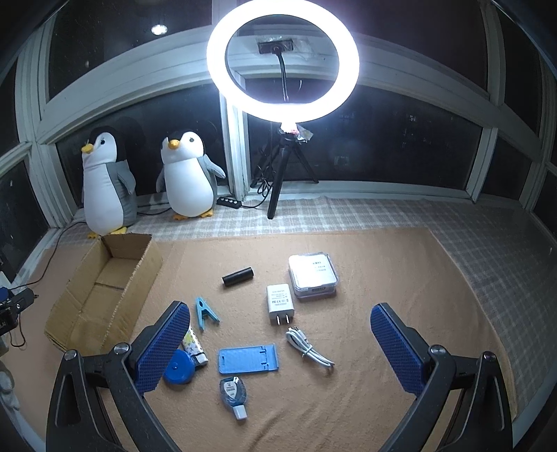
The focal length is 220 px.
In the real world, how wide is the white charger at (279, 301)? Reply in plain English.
The white charger at (279, 301) is approximately 36 mm in width.
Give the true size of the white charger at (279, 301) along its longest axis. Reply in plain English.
Judging from the image, the white charger at (279, 301) is about 59 mm long.
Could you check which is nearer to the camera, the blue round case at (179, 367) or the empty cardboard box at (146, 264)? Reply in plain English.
When the blue round case at (179, 367) and the empty cardboard box at (146, 264) are compared by distance to the camera, the closer is the blue round case.
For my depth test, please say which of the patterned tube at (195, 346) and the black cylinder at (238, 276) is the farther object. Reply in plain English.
Between the patterned tube at (195, 346) and the black cylinder at (238, 276), the object deeper in the scene is the black cylinder.
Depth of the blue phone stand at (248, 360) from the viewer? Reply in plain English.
The distance from the camera to the blue phone stand at (248, 360) is 248 mm.
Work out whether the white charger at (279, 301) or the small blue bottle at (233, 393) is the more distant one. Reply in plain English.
Seen from the camera, of the white charger at (279, 301) and the small blue bottle at (233, 393) the further one is the white charger.
